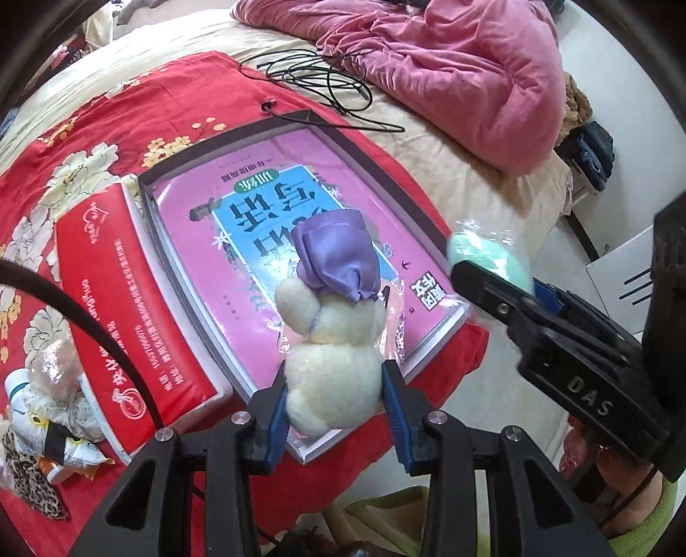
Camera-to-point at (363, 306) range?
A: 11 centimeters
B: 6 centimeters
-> A
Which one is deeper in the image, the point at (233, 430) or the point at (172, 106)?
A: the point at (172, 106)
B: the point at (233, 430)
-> A
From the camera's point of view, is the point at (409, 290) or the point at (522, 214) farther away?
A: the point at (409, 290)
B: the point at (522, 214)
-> B
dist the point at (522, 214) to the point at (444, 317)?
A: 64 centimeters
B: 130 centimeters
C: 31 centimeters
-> C
